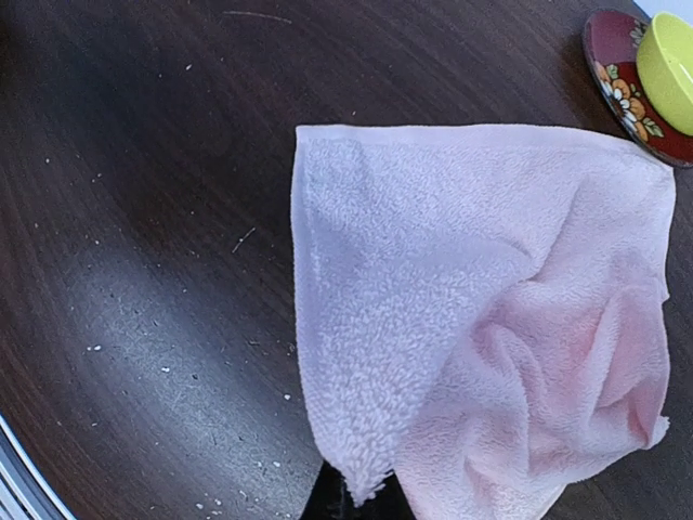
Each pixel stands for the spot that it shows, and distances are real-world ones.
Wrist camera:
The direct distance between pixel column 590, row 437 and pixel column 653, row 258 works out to 5 inches.
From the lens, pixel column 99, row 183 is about 8 inches away.
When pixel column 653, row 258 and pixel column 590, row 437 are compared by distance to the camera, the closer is pixel column 590, row 437.
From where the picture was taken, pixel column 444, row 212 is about 8 inches away.
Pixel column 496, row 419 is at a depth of 6 inches.
